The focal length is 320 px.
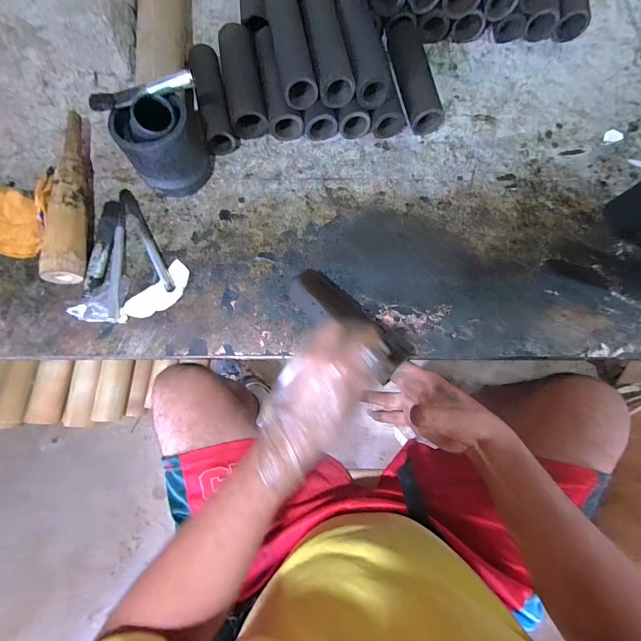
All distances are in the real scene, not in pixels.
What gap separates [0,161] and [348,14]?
0.598 meters

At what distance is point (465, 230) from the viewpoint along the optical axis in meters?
0.496

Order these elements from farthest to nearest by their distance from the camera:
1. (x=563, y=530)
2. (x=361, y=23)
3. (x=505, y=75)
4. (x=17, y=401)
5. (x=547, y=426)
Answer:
1. (x=17, y=401)
2. (x=505, y=75)
3. (x=361, y=23)
4. (x=547, y=426)
5. (x=563, y=530)

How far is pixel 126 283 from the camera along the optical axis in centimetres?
46.2

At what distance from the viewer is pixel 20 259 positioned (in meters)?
0.479

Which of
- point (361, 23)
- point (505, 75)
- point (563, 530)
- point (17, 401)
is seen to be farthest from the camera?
point (17, 401)

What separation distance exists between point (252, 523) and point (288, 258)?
339 mm

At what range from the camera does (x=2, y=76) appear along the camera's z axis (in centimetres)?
55.3

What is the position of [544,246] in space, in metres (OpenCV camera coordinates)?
(0.346, -0.114, 0.488)

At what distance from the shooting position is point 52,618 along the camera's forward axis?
2.548ft

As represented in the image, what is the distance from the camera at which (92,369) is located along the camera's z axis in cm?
83.6

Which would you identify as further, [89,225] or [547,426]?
[89,225]

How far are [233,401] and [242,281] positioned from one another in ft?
0.626

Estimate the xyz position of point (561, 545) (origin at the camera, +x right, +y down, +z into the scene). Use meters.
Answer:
(0.222, 0.207, 0.292)

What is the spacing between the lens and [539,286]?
0.474m

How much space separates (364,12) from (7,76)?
24.49 inches

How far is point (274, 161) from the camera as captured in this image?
522 mm

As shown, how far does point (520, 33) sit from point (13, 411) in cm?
142.2

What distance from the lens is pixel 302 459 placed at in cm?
30.9

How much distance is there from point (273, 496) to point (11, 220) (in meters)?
0.552

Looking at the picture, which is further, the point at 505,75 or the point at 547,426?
the point at 505,75

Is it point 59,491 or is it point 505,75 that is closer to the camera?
point 505,75

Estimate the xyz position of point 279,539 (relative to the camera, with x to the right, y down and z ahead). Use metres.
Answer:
(-0.053, 0.285, 0.413)
